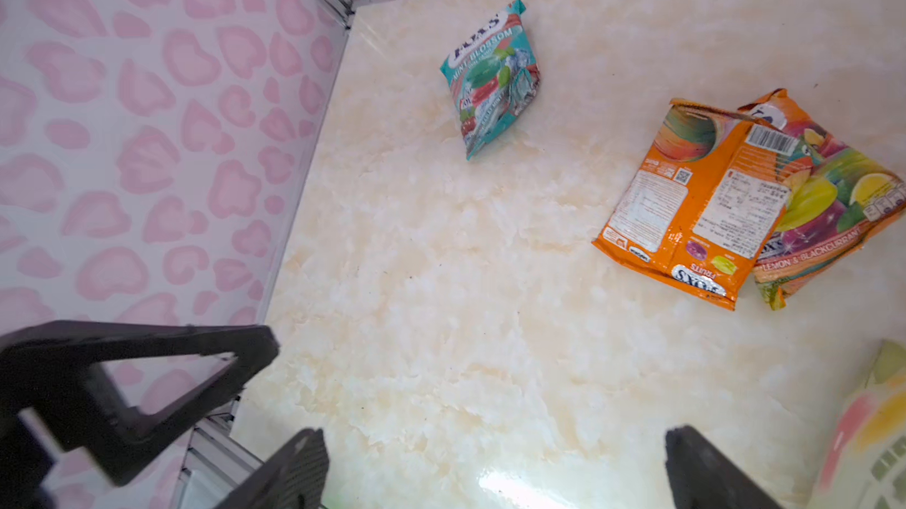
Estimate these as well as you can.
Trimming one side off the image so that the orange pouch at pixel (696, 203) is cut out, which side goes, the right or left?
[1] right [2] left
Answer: [1] right
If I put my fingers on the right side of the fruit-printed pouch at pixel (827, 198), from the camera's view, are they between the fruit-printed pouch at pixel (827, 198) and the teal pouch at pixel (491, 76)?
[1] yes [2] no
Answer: [2] no
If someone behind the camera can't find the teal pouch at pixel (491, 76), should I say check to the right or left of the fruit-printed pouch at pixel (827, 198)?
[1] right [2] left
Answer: [2] left
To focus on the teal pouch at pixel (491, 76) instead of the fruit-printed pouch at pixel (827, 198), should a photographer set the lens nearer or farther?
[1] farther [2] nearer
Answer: [1] farther
